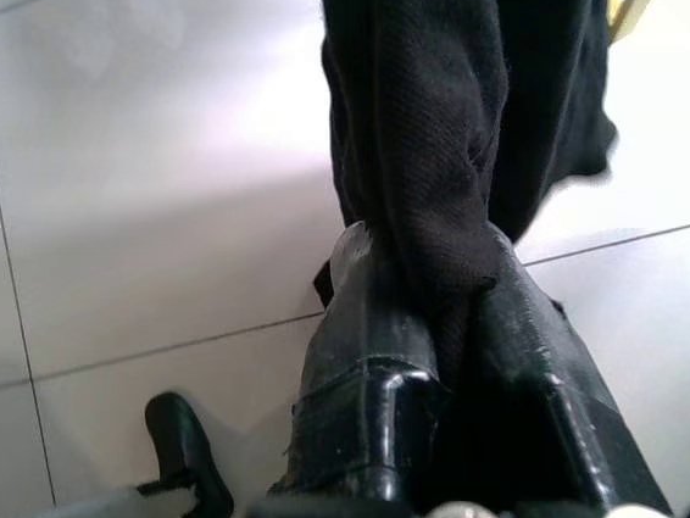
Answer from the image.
(1) From where this photo was taken, how far away is the black garment seen at (443, 112)? Not visible? Then just say "unknown".
Solution: roughly 0.061 m
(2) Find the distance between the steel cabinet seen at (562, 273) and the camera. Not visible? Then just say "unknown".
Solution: unknown
